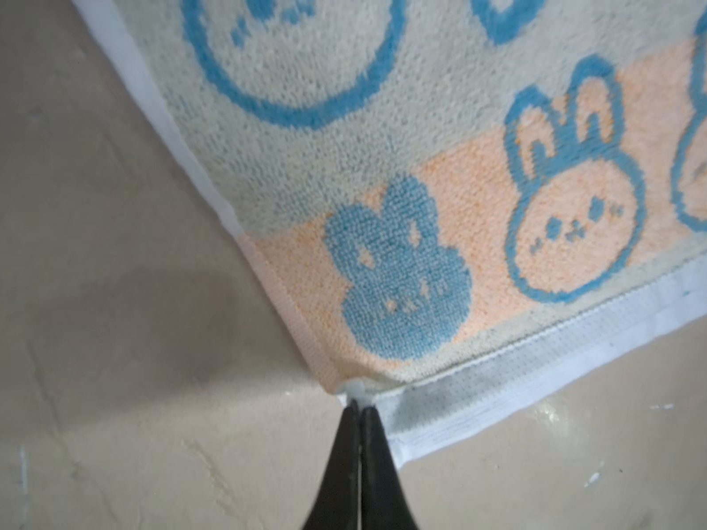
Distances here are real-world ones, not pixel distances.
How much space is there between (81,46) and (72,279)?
2.27 inches

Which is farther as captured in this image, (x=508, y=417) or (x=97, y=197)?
(x=508, y=417)

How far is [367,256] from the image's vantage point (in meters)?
0.087

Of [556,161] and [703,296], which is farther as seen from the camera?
[703,296]

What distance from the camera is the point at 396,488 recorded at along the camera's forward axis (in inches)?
2.50

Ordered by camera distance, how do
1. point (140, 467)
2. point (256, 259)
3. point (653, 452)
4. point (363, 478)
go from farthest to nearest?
1. point (653, 452)
2. point (140, 467)
3. point (256, 259)
4. point (363, 478)

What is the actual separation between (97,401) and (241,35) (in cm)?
11.5

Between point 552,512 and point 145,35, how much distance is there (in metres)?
0.253

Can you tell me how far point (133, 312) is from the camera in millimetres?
94

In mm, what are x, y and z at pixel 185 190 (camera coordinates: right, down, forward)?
(-46, -19, 83)

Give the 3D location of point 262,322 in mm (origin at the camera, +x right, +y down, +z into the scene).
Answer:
(-30, 18, 100)

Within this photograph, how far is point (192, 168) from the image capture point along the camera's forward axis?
0.079m

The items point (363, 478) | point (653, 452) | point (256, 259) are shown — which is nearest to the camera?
point (363, 478)

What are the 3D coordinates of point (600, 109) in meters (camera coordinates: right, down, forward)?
(0.070, -0.041, 0.080)

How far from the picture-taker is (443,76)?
0.072 meters

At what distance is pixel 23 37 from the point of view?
2.68 inches

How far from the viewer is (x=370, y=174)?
0.078m

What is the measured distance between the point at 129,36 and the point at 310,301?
0.244ft

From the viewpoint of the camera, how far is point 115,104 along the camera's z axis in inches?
2.93

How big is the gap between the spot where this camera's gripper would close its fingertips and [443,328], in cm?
4.0

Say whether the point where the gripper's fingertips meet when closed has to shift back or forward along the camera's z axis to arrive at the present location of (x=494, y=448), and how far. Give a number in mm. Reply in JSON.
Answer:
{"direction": "forward", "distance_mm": 42}

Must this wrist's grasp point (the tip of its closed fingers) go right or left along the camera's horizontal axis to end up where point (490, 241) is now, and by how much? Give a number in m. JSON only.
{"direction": "right", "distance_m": 0.040}

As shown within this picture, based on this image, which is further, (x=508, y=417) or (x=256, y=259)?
(x=508, y=417)

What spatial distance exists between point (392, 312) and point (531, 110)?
6.7cm

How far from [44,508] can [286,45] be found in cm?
17.0

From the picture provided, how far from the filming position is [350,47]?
6.8 cm

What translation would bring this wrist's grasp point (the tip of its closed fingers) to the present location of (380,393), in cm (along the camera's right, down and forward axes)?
(0.7, -0.5, 1.1)
